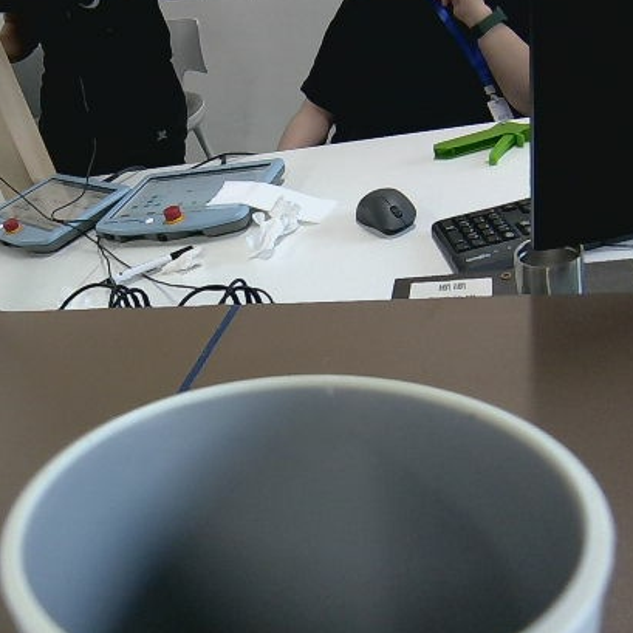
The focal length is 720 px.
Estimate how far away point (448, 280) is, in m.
0.749
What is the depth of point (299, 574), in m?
0.144
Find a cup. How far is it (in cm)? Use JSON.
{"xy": [288, 548], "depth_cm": 14.3}
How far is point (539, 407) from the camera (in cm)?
52.2
